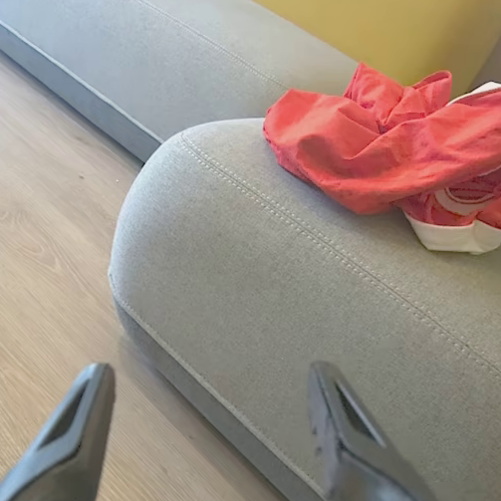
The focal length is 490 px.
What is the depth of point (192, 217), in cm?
51.8
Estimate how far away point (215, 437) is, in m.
0.67
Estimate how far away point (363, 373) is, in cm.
44.5
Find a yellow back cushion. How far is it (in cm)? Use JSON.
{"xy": [412, 23], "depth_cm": 121.1}
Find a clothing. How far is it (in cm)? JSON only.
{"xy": [492, 157], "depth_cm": 40.1}
